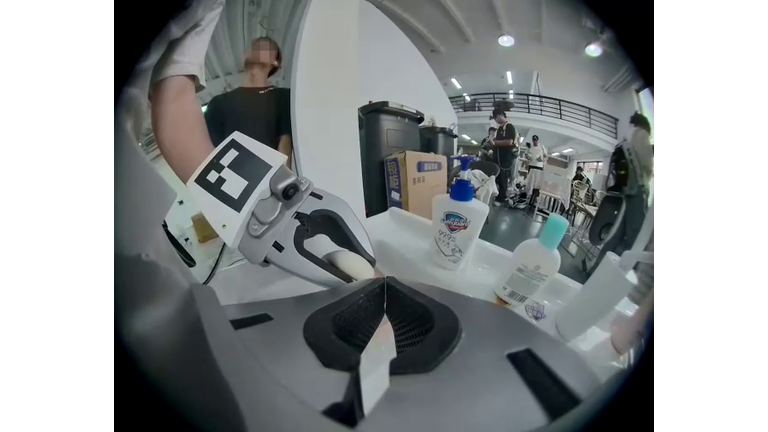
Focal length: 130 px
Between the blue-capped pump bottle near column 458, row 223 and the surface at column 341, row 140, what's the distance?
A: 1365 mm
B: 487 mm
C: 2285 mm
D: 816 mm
B
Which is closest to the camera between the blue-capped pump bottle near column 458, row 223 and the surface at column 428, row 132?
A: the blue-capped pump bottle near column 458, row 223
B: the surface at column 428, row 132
A
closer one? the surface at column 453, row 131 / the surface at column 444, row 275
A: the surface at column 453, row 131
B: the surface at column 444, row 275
B
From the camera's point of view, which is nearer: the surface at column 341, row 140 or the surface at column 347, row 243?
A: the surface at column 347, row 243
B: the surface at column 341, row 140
A
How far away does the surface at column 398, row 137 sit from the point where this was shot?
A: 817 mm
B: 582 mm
A
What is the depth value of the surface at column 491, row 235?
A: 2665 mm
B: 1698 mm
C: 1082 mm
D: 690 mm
C
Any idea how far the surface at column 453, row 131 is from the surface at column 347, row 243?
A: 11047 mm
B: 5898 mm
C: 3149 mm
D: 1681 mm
D
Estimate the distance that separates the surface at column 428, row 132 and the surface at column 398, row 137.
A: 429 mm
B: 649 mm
B
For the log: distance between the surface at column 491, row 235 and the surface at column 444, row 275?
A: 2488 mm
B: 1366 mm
B
